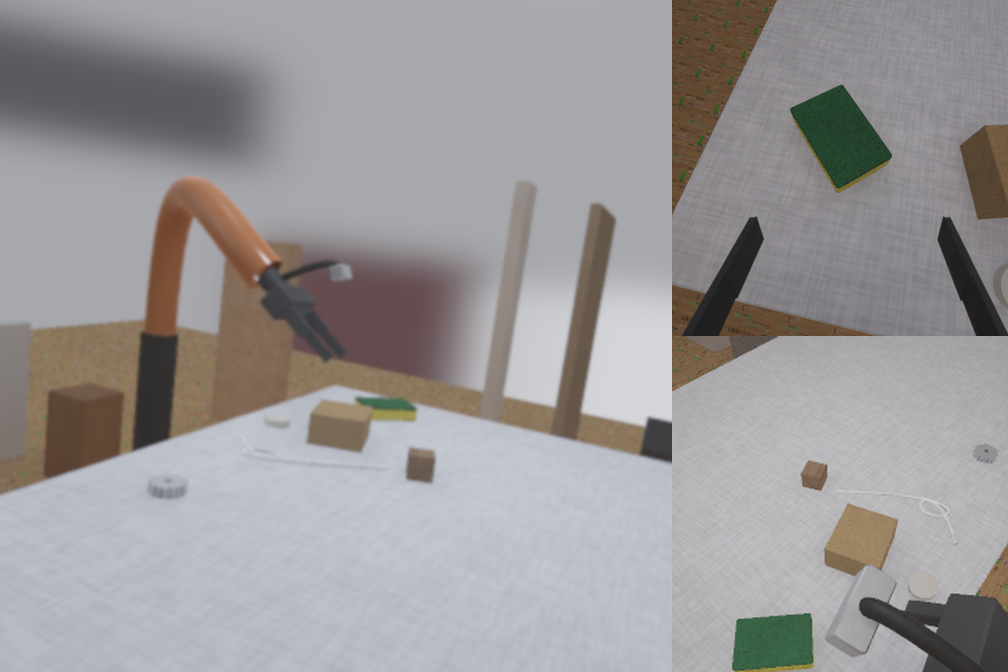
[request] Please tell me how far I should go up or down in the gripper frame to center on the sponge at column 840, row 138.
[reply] Up by 0.7cm.
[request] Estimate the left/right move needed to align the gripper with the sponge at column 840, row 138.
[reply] Left by 1.1cm.
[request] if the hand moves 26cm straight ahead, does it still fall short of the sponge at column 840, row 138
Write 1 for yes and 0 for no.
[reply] 0
